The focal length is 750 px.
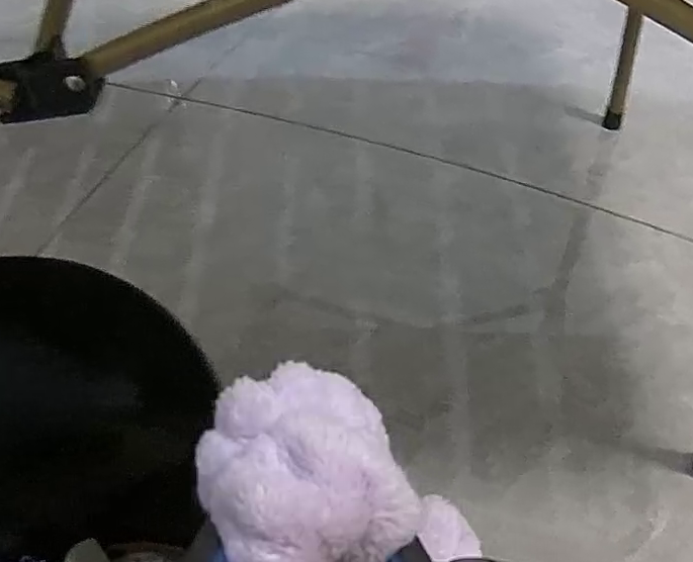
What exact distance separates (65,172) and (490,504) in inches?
21.49

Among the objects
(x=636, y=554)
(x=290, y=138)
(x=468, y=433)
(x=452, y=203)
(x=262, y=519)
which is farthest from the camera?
(x=290, y=138)

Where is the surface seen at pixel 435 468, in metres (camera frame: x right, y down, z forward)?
(0.065, 0.134, 0.528)

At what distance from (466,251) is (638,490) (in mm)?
264

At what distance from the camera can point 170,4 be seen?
3.309ft

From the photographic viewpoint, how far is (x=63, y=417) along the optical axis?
36.4 cm

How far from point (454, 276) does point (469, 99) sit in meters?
0.27

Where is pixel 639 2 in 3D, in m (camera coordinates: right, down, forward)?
(0.112, -0.108, 0.258)

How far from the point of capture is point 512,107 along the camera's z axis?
2.694 ft

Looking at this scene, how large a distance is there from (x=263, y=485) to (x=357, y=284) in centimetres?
53.4

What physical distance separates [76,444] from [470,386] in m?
0.31

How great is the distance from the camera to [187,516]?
402 millimetres

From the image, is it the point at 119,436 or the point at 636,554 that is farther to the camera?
the point at 636,554

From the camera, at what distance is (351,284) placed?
64.7 cm

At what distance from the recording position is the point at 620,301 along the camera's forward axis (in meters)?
0.63

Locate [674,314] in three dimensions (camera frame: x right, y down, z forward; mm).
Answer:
(291, 25, 624)

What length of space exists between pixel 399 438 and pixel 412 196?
26.4cm

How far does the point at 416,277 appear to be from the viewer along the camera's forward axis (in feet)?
2.14

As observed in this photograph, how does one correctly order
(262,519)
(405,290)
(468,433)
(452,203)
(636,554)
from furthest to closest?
(452,203), (405,290), (468,433), (636,554), (262,519)

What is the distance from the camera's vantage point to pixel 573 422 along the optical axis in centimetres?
55.4

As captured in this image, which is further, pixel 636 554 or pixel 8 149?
pixel 8 149

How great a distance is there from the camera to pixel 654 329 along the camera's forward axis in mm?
613

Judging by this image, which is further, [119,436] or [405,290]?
[405,290]
